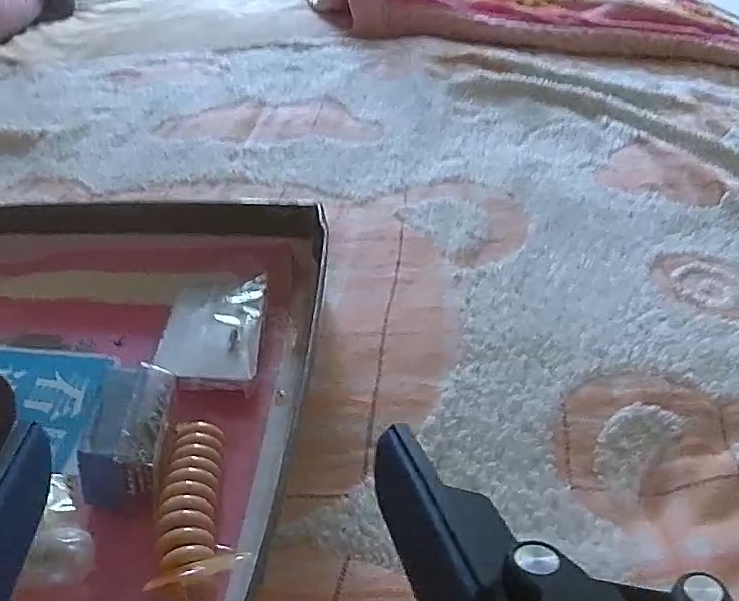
Estimate depth: the surface at (x=570, y=301). No need to be exact. Tell me briefly.
Answer:
29 cm.
Depth to the surface at (x=376, y=600), please. No need to be exact. Tell me briefly.
Answer:
17 cm, roughly.
which is nearer, the surface at (x=560, y=593) or the surface at (x=337, y=468)
Tell me briefly.
Answer:
Going with the surface at (x=560, y=593).
